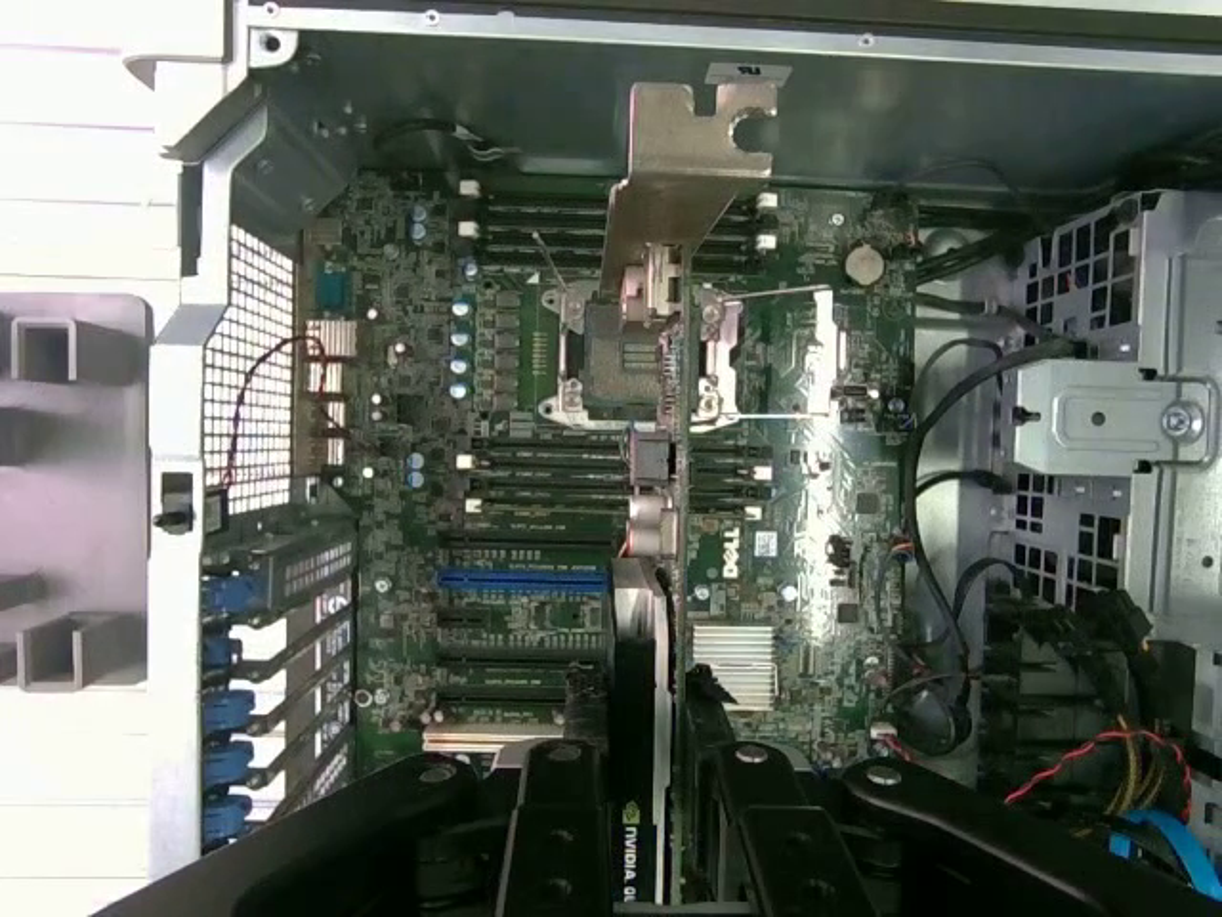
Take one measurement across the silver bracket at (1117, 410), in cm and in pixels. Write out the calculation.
True size: about 4.7 cm
Endpoints: (1115, 476), (1119, 364)
Size in pixels = sqrt((1119 - 1115)^2 + (476 - 364)^2) = 112 px
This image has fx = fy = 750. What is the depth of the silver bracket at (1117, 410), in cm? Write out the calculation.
Depth = focal length * true size / size in pixels = 750 * 4.7 / 112 = 31.5 cm
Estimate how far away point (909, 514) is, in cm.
38.7
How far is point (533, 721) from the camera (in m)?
0.390
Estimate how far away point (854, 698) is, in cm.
39.6
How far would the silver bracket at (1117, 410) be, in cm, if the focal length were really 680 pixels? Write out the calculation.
Depth = focal length * true size / size in pixels = 680 * 4.7 / 112 = 28.5 cm
